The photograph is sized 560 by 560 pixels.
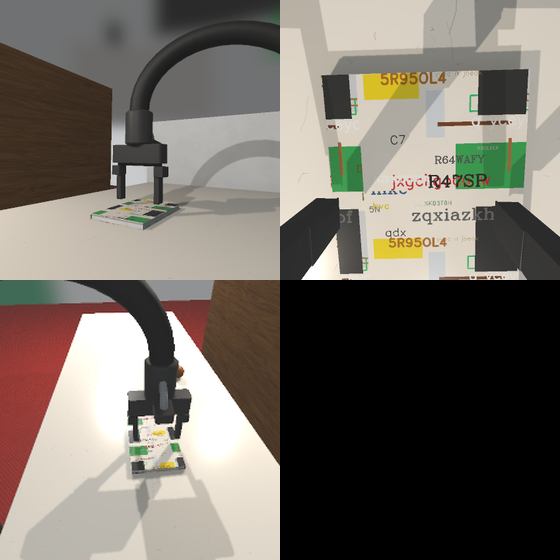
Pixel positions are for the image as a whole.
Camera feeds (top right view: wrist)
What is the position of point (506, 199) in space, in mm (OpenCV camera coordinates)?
(52, 36, 126)

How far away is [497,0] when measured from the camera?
125mm

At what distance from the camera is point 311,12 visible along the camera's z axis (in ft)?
0.407

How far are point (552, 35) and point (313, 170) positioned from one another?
16.8 centimetres

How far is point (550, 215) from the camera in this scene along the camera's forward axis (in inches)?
5.47

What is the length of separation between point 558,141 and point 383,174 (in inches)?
4.37

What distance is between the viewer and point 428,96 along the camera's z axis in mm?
119

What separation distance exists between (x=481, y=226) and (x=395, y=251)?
0.185 ft

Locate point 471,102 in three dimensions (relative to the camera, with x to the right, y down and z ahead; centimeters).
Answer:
(2.9, -2.1, 12.0)

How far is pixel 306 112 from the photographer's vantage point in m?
0.130

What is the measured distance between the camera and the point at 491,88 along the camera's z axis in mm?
119

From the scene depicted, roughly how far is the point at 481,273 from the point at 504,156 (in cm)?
7.7

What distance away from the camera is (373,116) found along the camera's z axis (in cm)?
12.0

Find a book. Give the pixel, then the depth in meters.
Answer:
(426, 196), 0.125 meters

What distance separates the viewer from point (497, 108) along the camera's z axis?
120mm
